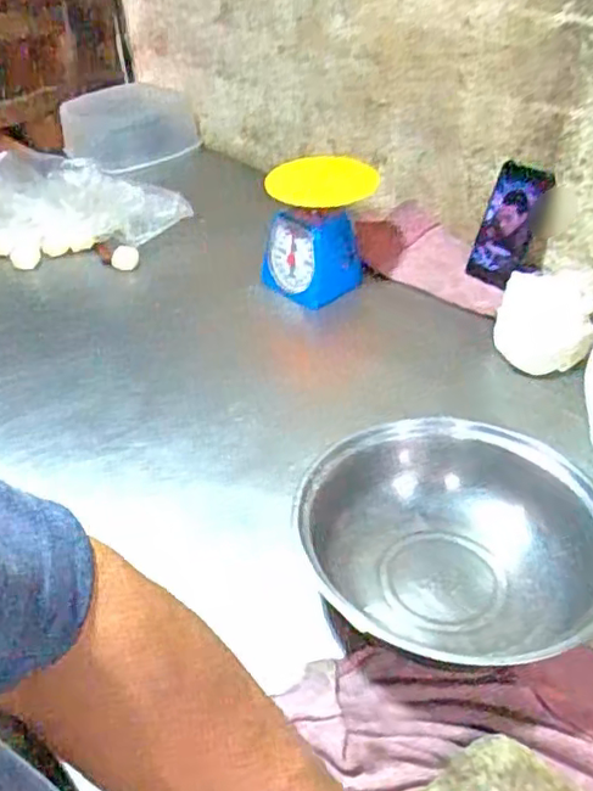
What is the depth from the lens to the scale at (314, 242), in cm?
106.1
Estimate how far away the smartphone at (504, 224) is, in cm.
102.1
